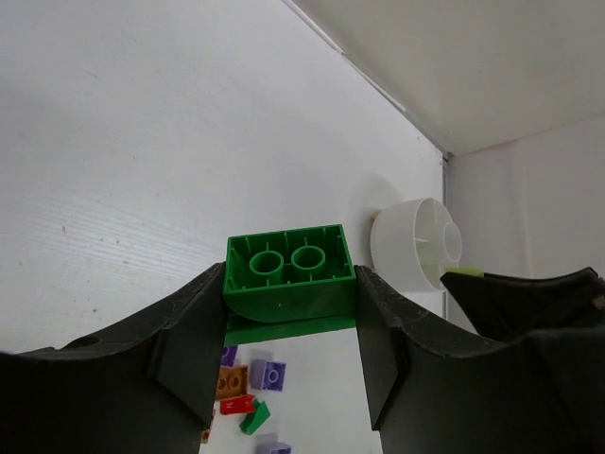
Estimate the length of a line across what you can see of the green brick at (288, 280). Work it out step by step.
Real size ≈ 3.6 cm
Opposite edges: (282, 231), (293, 320)
Apparent size = √((293 − 282)² + (320 − 231)²) = 90 px
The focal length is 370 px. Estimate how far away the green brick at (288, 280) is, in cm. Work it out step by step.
Depth = focal length × real size / apparent size = 370 × 3.6 / 90 = 14.8 cm
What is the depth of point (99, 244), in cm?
32.5
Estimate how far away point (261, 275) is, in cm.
13.6
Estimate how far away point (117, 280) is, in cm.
33.1
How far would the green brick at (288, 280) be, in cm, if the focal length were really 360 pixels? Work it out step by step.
Depth = focal length × real size / apparent size = 360 × 3.6 / 90 = 14.4 cm
